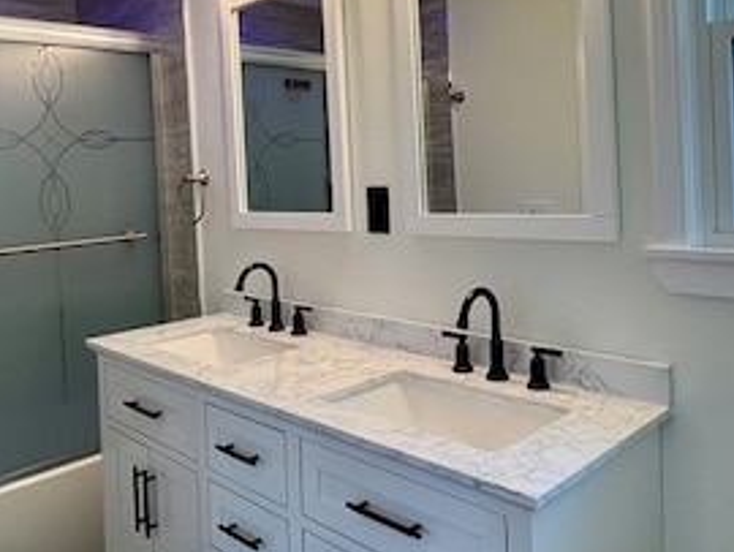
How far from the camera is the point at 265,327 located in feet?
7.29

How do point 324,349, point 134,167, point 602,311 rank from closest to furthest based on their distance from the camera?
point 602,311 < point 324,349 < point 134,167

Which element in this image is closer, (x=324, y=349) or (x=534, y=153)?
(x=534, y=153)

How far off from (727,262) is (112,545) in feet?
5.98

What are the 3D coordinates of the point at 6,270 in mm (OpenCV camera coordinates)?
(-1251, -43, 2432)

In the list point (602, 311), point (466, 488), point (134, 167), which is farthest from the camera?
point (134, 167)

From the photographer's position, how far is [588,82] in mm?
1352

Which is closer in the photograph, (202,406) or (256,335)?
(202,406)

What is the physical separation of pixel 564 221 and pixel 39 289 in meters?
1.92

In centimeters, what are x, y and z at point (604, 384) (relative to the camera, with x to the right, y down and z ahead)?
(50, 21, 145)

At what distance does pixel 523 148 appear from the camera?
1547mm

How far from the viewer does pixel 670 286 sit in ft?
4.35

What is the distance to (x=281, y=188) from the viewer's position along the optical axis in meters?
2.19

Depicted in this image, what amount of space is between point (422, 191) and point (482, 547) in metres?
0.89

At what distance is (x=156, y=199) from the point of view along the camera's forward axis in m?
2.69

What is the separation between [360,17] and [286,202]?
0.64m

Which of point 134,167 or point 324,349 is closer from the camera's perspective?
point 324,349

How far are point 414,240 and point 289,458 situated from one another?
2.09ft

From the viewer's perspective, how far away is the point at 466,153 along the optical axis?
1658 mm

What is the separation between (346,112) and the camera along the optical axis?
1.88 m

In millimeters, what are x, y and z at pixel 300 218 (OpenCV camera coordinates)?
(-202, -194, 2102)

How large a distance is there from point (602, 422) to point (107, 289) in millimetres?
1947

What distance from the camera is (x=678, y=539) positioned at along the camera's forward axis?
1.41 metres
